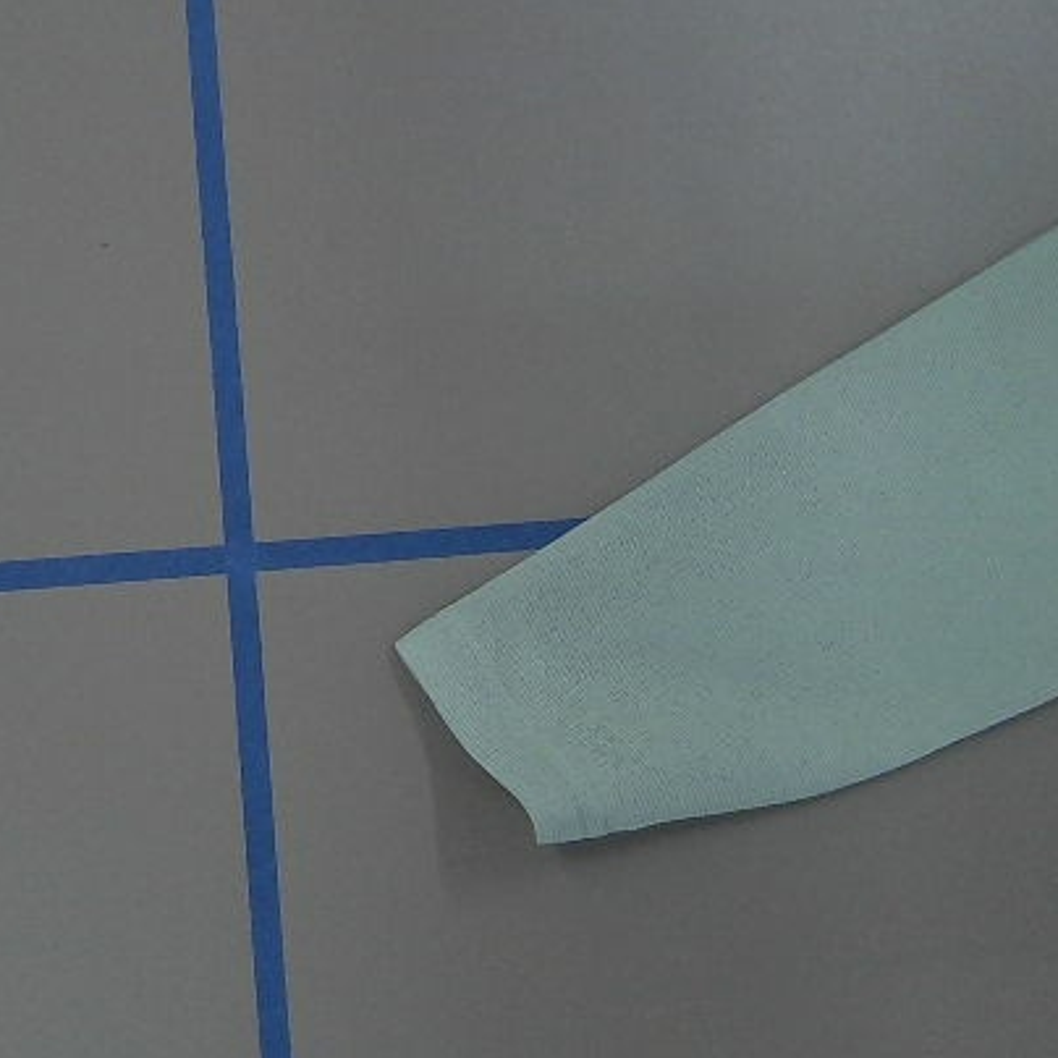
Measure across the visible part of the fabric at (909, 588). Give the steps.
Real span ≈ 13.7 cm
Edges: (788, 390), (991, 723)
Span in the image = √((991 - 788)² + (723 - 390)²) = 390 px
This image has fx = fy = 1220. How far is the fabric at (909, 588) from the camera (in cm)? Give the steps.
Depth = focal length × real span / span in the image = 1220 × 13.7 / 390 = 42.9 cm
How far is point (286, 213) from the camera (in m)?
0.430
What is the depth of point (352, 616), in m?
0.416
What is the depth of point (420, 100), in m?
0.439
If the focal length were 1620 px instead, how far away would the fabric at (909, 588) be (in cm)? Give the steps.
Depth = focal length × real span / span in the image = 1620 × 13.7 / 390 = 56.9 cm
